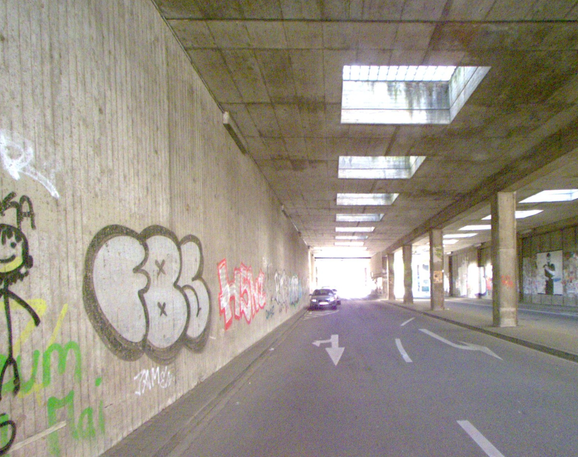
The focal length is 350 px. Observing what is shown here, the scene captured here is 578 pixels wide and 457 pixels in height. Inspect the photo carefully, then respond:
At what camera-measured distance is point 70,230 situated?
10.4 feet

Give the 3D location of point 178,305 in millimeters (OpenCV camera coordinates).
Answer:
(-1457, 1058, 4872)

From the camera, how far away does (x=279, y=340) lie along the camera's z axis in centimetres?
1039

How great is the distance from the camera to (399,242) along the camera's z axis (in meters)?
25.3

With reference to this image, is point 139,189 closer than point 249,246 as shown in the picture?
Yes

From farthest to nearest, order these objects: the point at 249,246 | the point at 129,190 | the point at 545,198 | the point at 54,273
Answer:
the point at 545,198
the point at 249,246
the point at 129,190
the point at 54,273

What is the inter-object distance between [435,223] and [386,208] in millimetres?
3361

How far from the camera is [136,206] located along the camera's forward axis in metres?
4.19

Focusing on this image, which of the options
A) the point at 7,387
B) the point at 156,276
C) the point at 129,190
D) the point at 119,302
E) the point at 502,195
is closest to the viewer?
the point at 7,387

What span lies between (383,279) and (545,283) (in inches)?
618

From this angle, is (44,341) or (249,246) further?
(249,246)

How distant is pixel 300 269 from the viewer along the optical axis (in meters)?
21.8

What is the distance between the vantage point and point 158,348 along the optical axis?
13.9 ft

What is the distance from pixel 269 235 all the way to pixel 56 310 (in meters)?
9.20

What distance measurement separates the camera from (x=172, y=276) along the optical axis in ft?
15.8

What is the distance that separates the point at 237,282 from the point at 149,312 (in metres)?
3.64

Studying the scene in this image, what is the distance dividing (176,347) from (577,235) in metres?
21.5

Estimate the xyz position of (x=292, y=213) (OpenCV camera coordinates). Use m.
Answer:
(0.25, -0.60, 16.57)

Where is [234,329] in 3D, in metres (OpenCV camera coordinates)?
(-1.13, 2.14, 7.35)

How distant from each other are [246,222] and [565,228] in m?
18.9

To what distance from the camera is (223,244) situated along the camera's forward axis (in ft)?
22.9

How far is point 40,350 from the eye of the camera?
2711 mm
